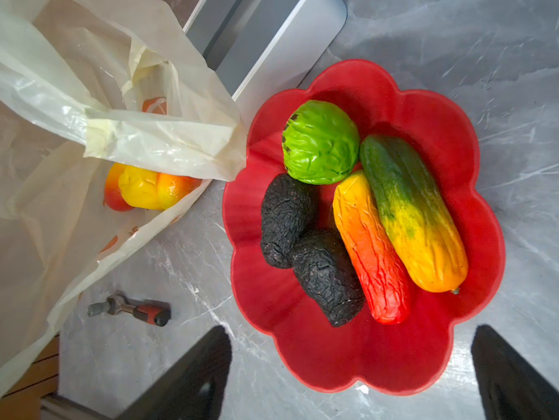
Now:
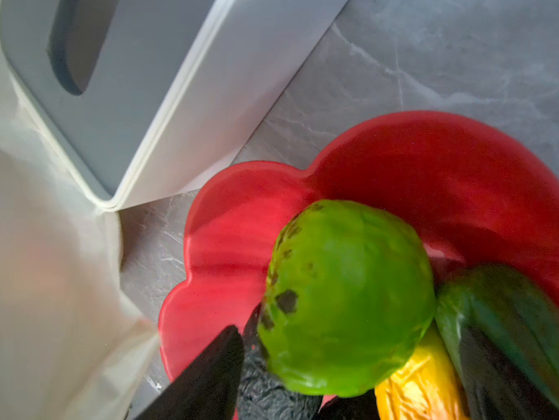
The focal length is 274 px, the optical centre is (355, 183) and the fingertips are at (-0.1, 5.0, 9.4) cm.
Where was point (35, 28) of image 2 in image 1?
[199, 45]
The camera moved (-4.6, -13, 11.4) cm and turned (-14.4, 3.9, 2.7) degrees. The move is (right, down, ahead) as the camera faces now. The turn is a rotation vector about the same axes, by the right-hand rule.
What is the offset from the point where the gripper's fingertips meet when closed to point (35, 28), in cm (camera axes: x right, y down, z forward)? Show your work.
Match in image 1: (199, 45)
Lens distortion: small
Without the rotation = (199, 45) rotated by (14.4, -3.9, -2.7) degrees = (131, -56)
Disparity in x = 131 − 35 = 96 px
Pixels from centre = 131 − 355 = -224 px
Depth = (focal length × move right − pixels from centre × move ahead) / disparity = (274 × (-4.6) − (-224) × 11.4) / 96 = (-1260.4 − (-2553.6)) / 96 = 1293.2 / 96 = 13.5 cm
Right of the camera ≈ -15.8 cm
Down from the camera ≈ -7.2 cm
Offset = (right, down, depth) − fingertips = (-15.8, -7.2, 13.5) − (-0.1, 5.0, 9.4) = (-15.7, -12.2, 4.1) cm
Between the fingers? no
